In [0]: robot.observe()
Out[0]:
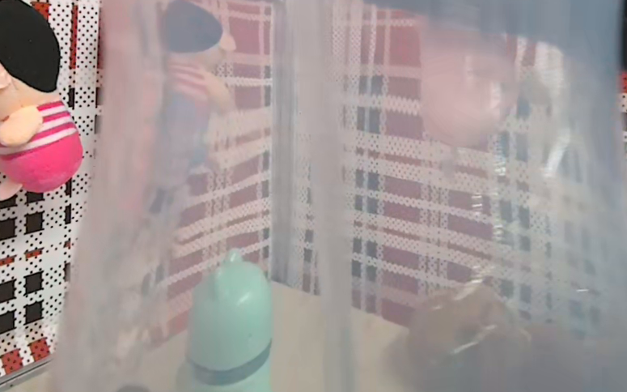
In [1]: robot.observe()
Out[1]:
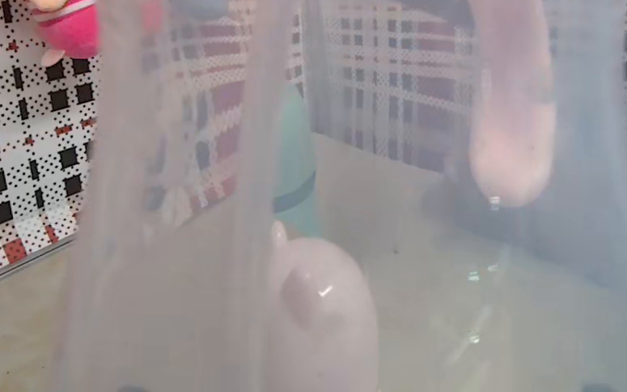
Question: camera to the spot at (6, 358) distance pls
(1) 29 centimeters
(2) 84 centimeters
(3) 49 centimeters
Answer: (3)

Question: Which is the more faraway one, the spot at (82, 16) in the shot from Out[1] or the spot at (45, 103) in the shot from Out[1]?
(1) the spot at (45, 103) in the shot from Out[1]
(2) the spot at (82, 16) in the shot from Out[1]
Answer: (1)

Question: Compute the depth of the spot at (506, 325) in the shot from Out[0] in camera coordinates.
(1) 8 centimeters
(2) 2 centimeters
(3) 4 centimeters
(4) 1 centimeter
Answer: (1)

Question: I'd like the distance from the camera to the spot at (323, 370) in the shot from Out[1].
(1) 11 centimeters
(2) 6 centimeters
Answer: (1)

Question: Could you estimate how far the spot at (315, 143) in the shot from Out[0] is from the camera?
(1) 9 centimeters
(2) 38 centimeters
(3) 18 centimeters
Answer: (1)

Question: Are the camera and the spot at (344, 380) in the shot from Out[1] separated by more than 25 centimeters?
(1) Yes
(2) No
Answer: (2)

